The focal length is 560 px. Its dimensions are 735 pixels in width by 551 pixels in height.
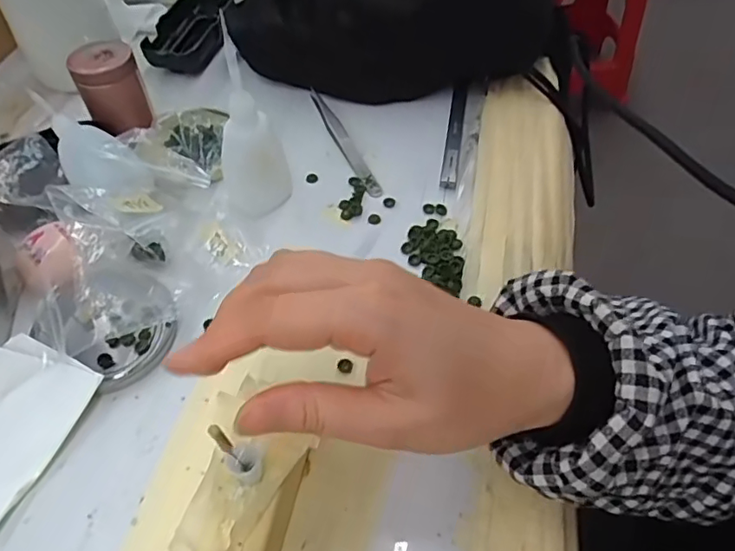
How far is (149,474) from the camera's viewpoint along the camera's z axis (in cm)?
27.1

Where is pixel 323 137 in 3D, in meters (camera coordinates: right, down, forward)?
(-0.033, -0.104, 0.425)

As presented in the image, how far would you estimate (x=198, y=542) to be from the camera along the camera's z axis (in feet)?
0.714

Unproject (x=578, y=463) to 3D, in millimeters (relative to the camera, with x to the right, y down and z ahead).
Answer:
(83, 74, 221)

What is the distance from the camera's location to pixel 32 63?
45.8cm

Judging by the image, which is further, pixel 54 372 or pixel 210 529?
pixel 54 372

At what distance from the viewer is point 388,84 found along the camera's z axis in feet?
1.454

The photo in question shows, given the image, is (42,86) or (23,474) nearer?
(23,474)

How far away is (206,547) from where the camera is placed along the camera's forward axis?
0.216 m

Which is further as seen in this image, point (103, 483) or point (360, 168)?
point (360, 168)

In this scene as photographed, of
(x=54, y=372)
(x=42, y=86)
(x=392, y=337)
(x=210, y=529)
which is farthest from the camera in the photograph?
(x=42, y=86)

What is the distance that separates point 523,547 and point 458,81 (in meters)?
0.342

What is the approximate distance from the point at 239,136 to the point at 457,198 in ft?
0.485

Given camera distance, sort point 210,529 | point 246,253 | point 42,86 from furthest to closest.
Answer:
point 42,86
point 246,253
point 210,529

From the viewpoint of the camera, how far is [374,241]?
365mm

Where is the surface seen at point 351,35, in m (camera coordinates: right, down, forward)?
(-0.012, -0.178, 0.420)

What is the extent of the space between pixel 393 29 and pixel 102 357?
300mm

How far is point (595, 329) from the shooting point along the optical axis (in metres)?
0.238

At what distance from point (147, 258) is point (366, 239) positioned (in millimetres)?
138

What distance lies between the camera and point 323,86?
0.453 metres

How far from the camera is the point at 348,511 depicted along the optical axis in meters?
0.258

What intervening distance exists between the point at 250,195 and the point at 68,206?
10.7 cm
